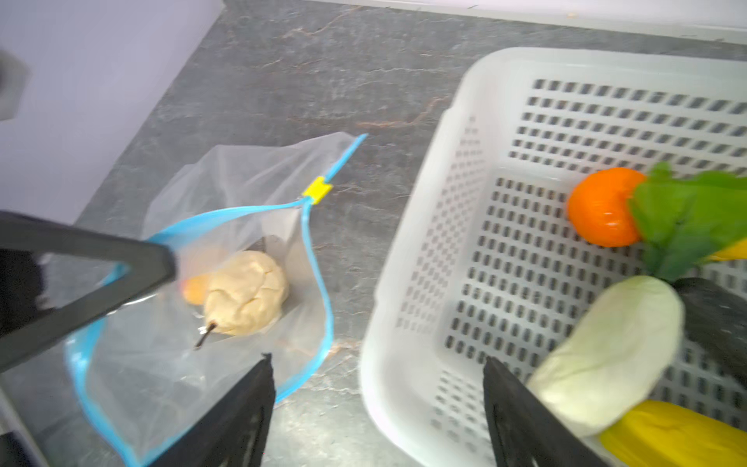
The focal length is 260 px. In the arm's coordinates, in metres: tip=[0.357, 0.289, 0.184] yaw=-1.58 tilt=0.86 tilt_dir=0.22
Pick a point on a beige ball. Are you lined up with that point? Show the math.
Beige ball: pixel (244, 293)
Where the gripper would land, going straight down: (411, 352)
Gap right in the picture ≈ -0.155 m
Gap up in the picture ≈ 0.045 m
Picture right, in the arm's axes = (cos(yaw), sin(yaw)) = (cos(-1.58), sin(-1.58)) = (-0.009, -1.000)
Picture up, in the arm's axes = (-sin(yaw), cos(yaw)) = (1.000, -0.009)
Move = gap right * picture right + gap up * picture up = -0.155 * (-0.009, -1.000) + 0.045 * (1.000, -0.009) = (0.046, 0.155) m
New position = tip + move = (0.357, 0.289) + (0.046, 0.155) = (0.403, 0.444) m
Distance to move = sqrt(0.046^2 + 0.155^2) = 0.162 m
Lined up (within 0.02 m)? 0.162 >= 0.02, so no
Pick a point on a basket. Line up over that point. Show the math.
Basket: pixel (566, 60)
Where the gripper would land, going straight down: (411, 352)
Gap right in the picture ≈ 0.124 m
Gap up in the picture ≈ 0.182 m
Picture right, in the arm's axes = (cos(yaw), sin(yaw)) = (cos(-1.58), sin(-1.58)) = (-0.009, -1.000)
Picture up, in the arm's axes = (-sin(yaw), cos(yaw)) = (1.000, -0.009)
Move = gap right * picture right + gap up * picture up = 0.124 * (-0.009, -1.000) + 0.182 * (1.000, -0.009) = (0.181, -0.126) m
New position = tip + move = (0.357, 0.289) + (0.181, -0.126) = (0.538, 0.163) m
Distance to move = sqrt(0.181^2 + (-0.126)^2) = 0.221 m
Lined up already (within 0.02 m)? 0.221 >= 0.02, so no
